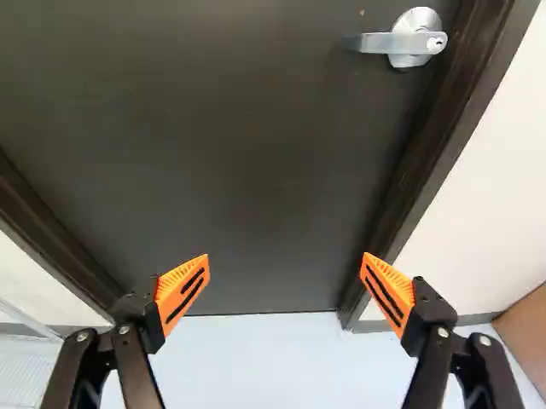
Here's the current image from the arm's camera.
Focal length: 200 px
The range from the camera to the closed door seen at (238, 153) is 44.7 cm.
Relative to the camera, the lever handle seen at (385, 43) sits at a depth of 28.2 cm.
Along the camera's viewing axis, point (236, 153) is 44.7 cm out.
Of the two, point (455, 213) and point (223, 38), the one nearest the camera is point (223, 38).
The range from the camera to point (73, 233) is 59.1 cm.
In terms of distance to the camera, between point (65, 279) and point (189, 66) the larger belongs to point (65, 279).
